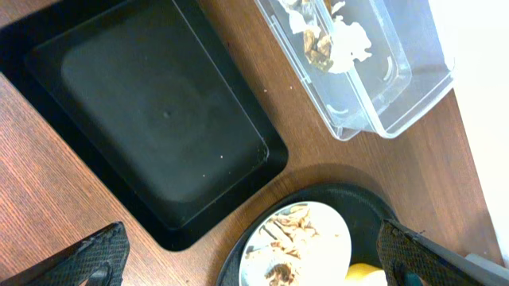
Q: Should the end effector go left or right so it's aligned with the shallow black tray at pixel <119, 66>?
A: left
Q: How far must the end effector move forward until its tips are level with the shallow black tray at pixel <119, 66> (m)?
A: approximately 0.222 metres
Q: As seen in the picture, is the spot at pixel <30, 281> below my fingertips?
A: yes
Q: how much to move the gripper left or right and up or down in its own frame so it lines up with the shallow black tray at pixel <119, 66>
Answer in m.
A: left 0.152 metres, up 0.024 metres
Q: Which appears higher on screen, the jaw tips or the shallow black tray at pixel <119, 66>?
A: the shallow black tray at pixel <119, 66>
